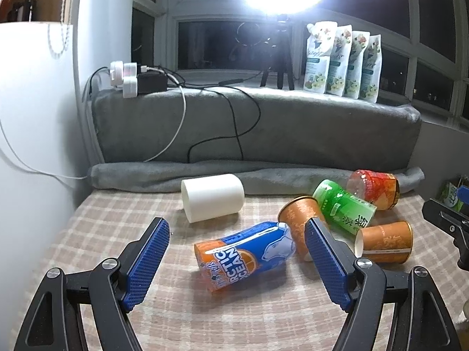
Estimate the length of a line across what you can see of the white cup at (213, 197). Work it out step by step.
Real size ≈ 7.0 cm
Endpoints: (210, 176), (216, 217)
Apparent size = sqrt((216 - 210)^2 + (217 - 176)^2) = 41 px
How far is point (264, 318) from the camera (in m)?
0.204
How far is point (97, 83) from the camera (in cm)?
45.2
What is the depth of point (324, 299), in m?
0.220
